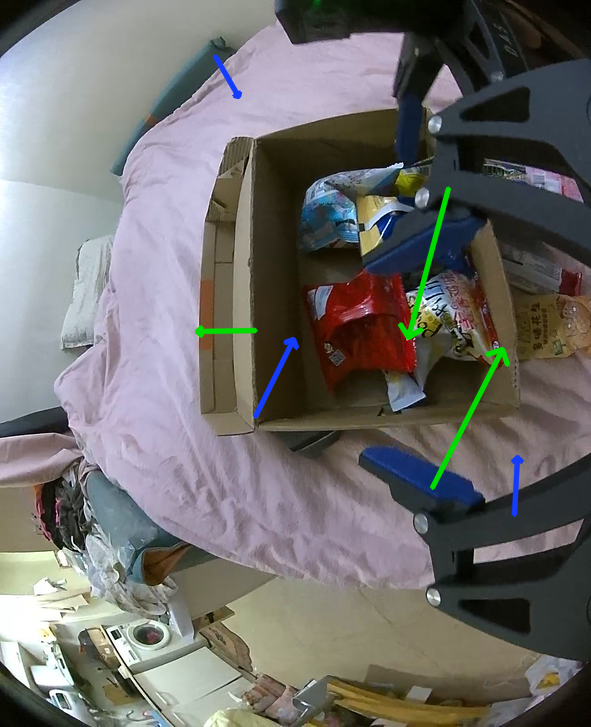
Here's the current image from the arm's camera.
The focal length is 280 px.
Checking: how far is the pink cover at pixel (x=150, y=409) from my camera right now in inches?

21.4

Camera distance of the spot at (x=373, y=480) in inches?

10.6

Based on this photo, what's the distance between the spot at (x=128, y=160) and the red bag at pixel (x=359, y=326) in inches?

50.3

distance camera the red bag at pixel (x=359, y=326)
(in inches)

8.7

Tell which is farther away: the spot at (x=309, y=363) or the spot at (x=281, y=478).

spot at (x=281, y=478)

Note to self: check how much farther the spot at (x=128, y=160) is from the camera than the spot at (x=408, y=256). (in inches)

28.6

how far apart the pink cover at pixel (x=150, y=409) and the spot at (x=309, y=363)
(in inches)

16.8

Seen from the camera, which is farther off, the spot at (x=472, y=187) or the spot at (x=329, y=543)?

spot at (x=329, y=543)

